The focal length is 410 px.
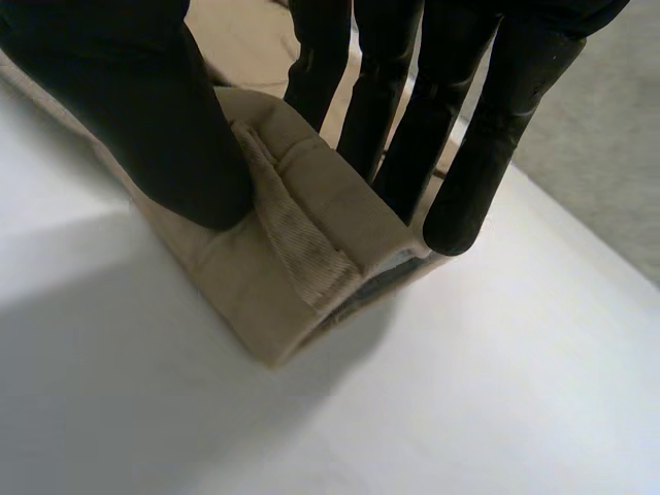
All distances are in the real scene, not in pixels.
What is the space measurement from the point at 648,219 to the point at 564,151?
13.2 centimetres

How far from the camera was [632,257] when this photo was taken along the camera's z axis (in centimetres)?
52.7

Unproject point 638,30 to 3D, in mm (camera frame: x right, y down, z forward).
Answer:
(356, -243, 459)

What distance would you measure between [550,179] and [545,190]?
0.049 feet

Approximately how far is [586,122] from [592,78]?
5.1 centimetres

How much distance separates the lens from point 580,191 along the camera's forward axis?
0.535m

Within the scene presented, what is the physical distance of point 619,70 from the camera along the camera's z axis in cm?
47.8

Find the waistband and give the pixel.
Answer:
[300, 237]

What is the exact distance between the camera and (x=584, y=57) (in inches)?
19.30

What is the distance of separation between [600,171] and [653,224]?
0.298ft

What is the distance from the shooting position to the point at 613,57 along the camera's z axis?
1.565 feet

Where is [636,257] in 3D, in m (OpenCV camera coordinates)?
(0.405, 0.017, 0.525)

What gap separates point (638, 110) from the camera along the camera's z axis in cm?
48.0

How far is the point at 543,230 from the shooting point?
44.9 centimetres

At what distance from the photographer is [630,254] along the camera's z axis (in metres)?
0.527
